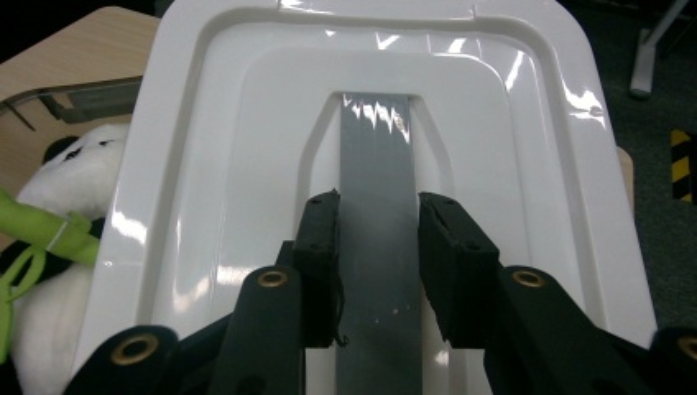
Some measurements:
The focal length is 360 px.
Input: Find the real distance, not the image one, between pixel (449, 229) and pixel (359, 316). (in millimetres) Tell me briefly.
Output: Taking depth into account, pixel (449, 229) and pixel (359, 316) are 34 millimetres apart.
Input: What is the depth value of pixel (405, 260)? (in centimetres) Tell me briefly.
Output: Measured from the camera, pixel (405, 260) is 10.1 centimetres away.
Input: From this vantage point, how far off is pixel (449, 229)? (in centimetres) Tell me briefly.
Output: From the viewpoint of this photo, pixel (449, 229) is 8.1 centimetres away.
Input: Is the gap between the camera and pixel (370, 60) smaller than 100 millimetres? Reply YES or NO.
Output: NO
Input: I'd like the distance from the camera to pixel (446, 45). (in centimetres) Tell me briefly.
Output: Along the camera's viewing axis, pixel (446, 45) is 16.0 centimetres out.
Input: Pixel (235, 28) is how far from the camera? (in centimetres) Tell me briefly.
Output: Seen from the camera, pixel (235, 28) lies at a depth of 16.3 centimetres.
